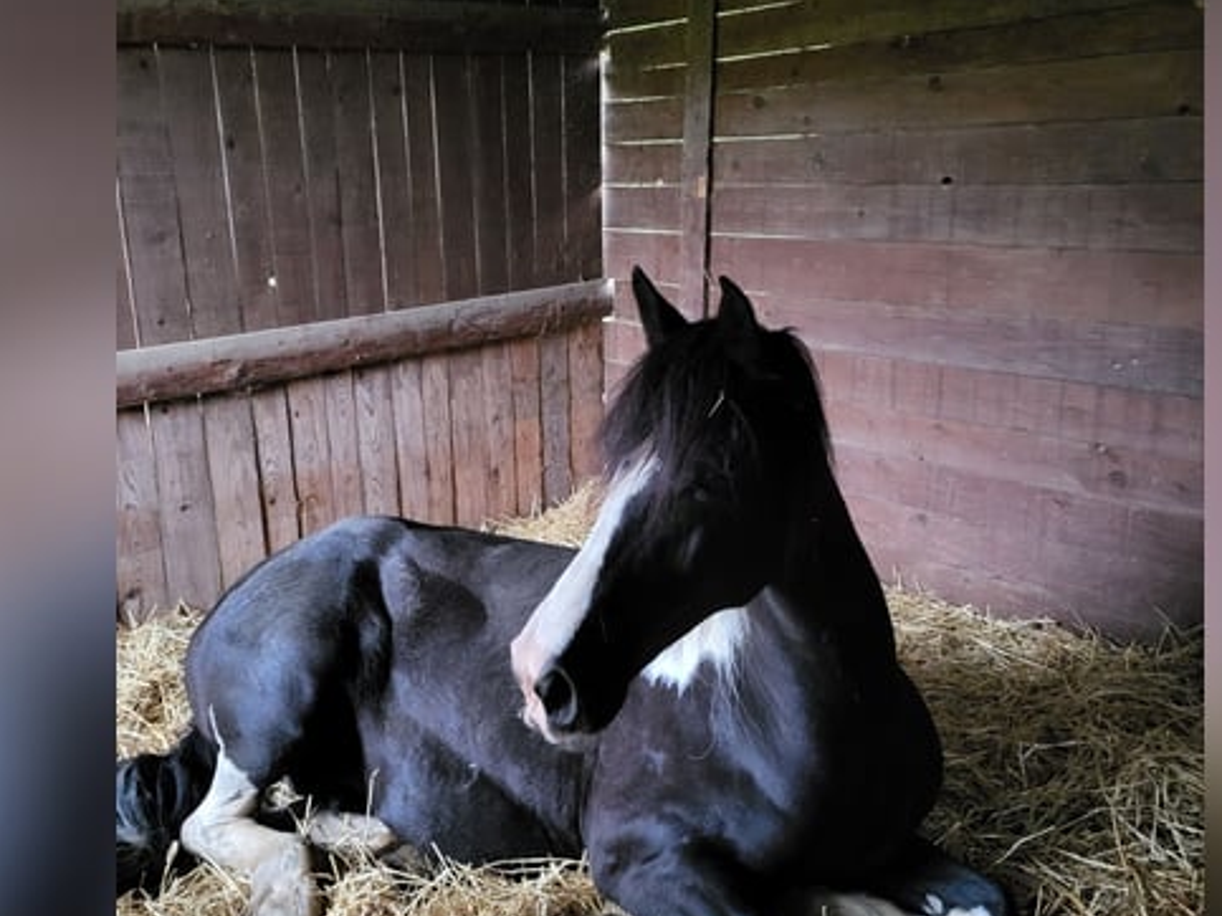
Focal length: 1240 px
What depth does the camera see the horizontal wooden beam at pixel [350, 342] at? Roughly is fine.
~313cm
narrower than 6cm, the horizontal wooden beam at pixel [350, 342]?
no
